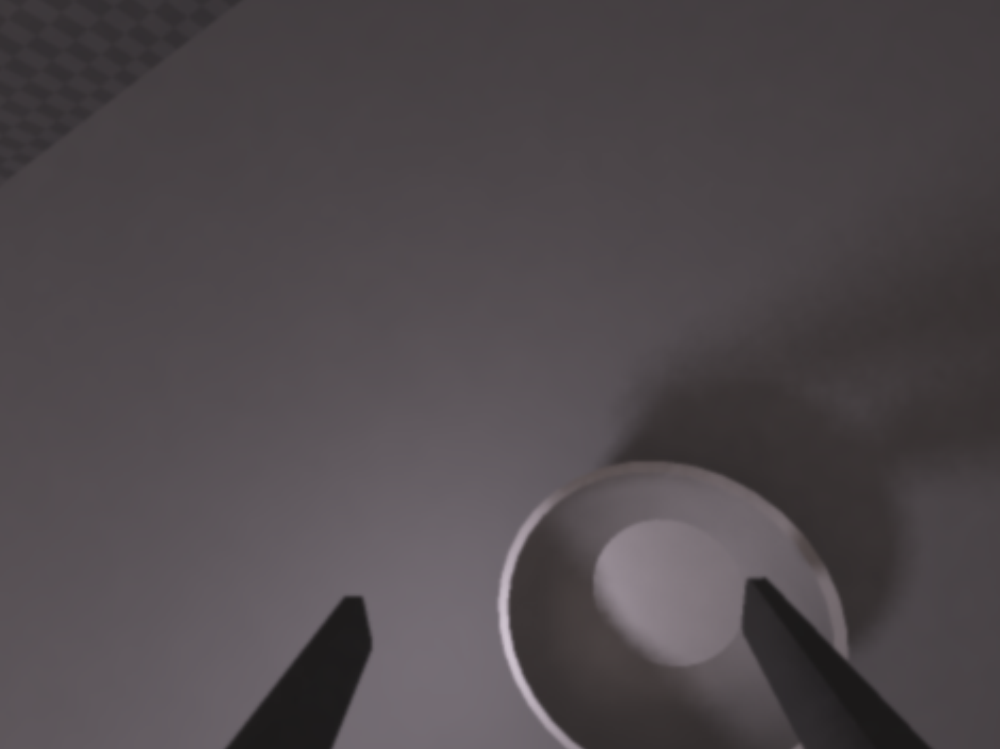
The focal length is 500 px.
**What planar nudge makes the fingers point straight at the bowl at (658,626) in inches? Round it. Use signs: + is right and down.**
[2, 2]

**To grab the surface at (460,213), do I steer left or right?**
left

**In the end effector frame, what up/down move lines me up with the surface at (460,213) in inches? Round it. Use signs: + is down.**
-4

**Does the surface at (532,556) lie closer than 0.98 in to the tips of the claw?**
no

